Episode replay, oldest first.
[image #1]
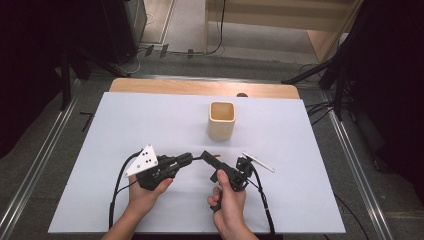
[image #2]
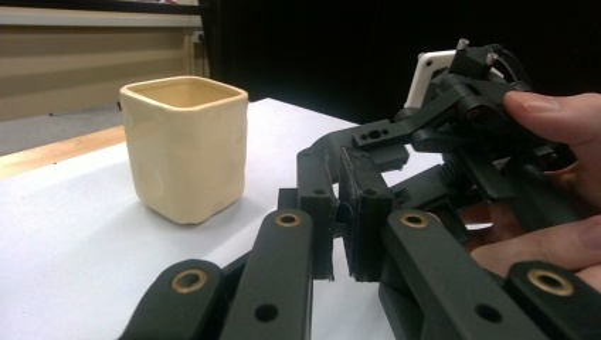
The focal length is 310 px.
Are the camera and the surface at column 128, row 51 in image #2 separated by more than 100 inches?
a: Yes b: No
b
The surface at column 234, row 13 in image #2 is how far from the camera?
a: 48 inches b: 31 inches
a
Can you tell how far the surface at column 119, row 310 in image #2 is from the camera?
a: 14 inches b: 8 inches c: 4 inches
b
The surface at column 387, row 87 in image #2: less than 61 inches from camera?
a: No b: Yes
b
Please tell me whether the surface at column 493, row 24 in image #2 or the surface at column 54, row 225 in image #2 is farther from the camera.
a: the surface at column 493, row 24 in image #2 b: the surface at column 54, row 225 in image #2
a
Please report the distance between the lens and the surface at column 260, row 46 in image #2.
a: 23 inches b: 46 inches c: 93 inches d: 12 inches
b
